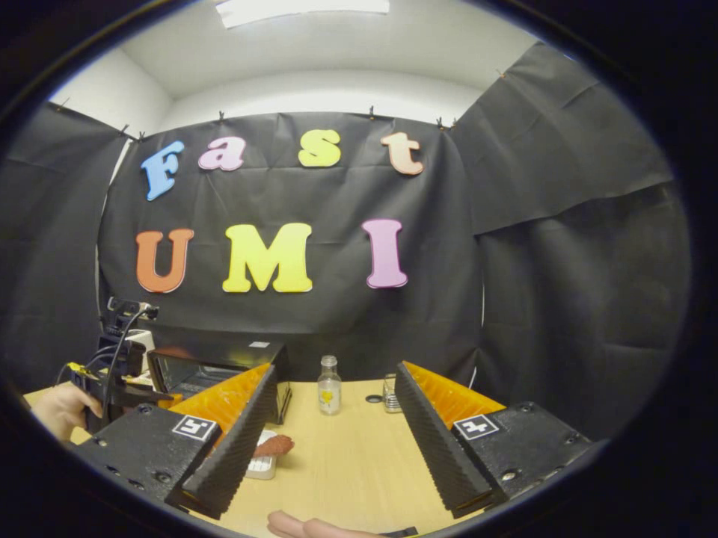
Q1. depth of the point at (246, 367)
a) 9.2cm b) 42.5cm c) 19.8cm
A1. b

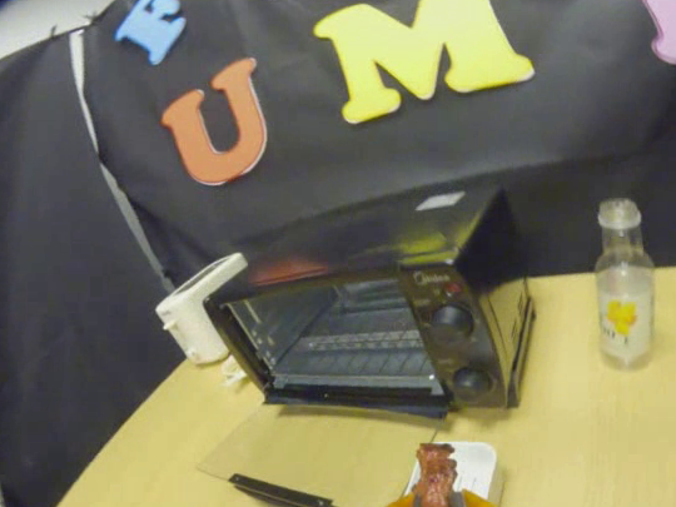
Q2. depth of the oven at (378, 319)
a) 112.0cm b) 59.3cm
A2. b

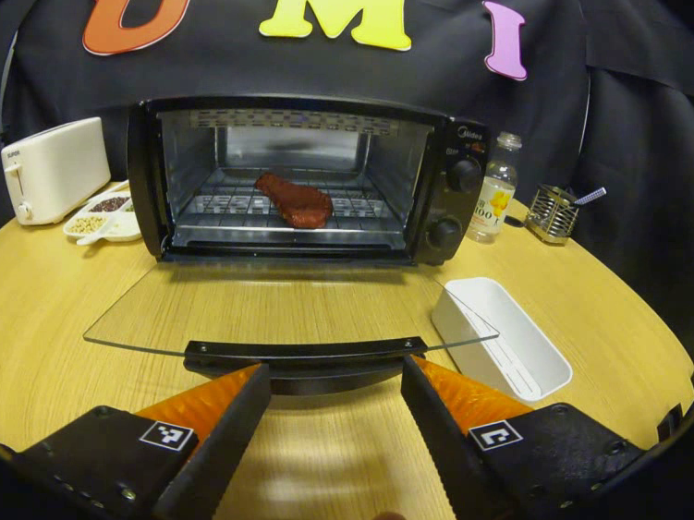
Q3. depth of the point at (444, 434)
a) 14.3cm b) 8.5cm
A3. b

